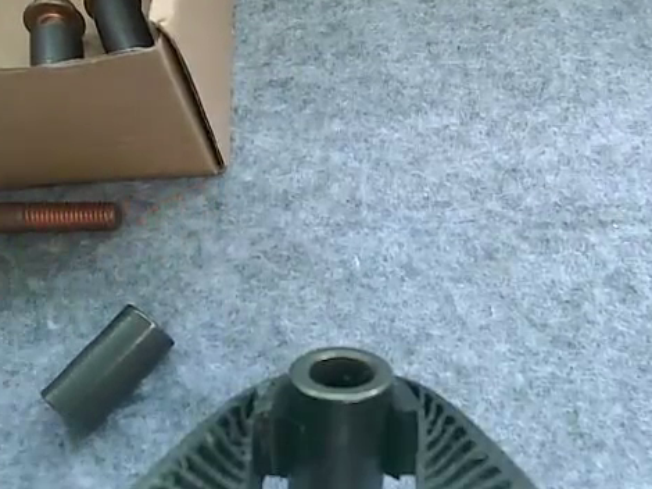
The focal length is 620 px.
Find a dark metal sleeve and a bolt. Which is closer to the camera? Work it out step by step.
Dark metal sleeve: at (122, 354), depth ≈ 17.8 cm
Bolt: at (52, 20), depth ≈ 21.3 cm
Comparison: 17.8 < 21.3
Answer: dark metal sleeve
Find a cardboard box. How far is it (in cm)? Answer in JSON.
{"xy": [139, 114], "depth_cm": 18.0}
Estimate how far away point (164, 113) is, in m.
0.181
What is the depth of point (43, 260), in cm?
21.2
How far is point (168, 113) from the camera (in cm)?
18.1
